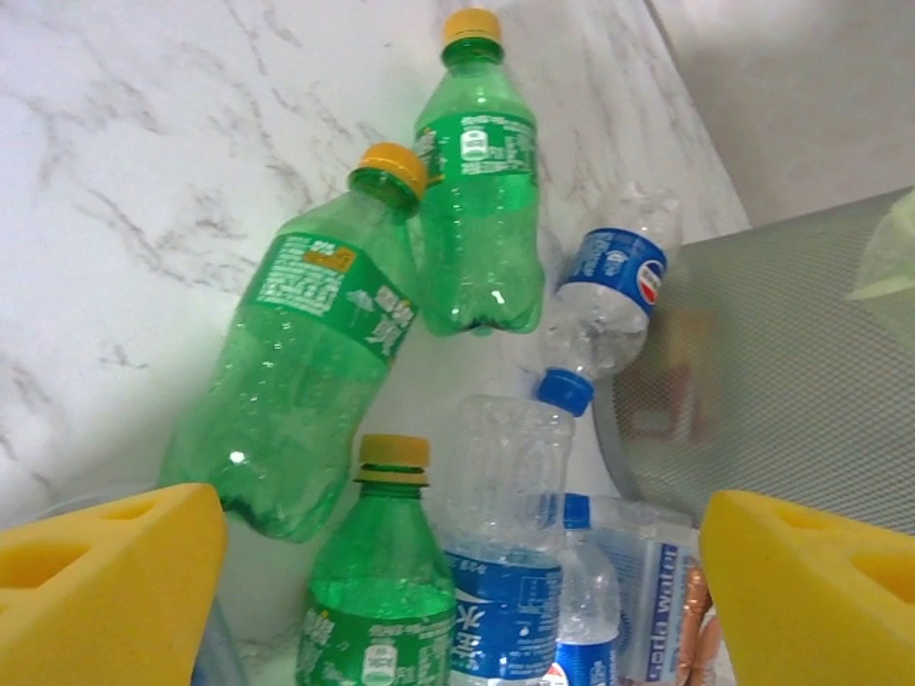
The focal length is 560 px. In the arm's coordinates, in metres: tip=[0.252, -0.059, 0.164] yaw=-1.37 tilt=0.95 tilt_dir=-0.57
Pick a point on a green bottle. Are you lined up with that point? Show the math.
Green bottle: pixel (379, 603)
Going straight down, the gripper lands at: (215, 459)
Gap right in the image ~ 0.059 m
Gap up in the image ~ -0.056 m
Image right, in the arm's axes = (cos(yaw), sin(yaw)) = (cos(-1.37), sin(-1.37)) = (0.199, -0.980)
Image up, in the arm's axes = (-sin(yaw), cos(yaw)) = (0.980, 0.199)
Move = gap right * image right + gap up * image up = 0.059 * (0.199, -0.980) + (-0.056) * (0.980, 0.199) = (-0.043, -0.069) m
New position = tip + move = (0.252, -0.059) + (-0.043, -0.069) = (0.209, -0.128) m
Length of the move = sqrt((-0.043)**2 + (-0.069)**2) = 0.081 m
Lined up (within 0.02 m)? 0.081 >= 0.02, so no
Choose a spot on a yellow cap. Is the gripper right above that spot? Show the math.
Yellow cap: pixel (392, 157)
Going straight down, the gripper lands at: (215, 459)
Gap right in the image ~ 0.065 m
Gap up in the image ~ 0.118 m
Image right, in the arm's axes = (cos(yaw), sin(yaw)) = (cos(-1.37), sin(-1.37)) = (0.199, -0.980)
Image up, in the arm's axes = (-sin(yaw), cos(yaw)) = (0.980, 0.199)
Move = gap right * image right + gap up * image up = 0.065 * (0.199, -0.980) + 0.118 * (0.980, 0.199) = (0.129, -0.040) m
New position = tip + move = (0.252, -0.059) + (0.129, -0.040) = (0.381, -0.099) m
Length of the move = sqrt(0.129**2 + (-0.040)**2) = 0.135 m
Lined up (within 0.02 m)? 0.135 >= 0.02, so no
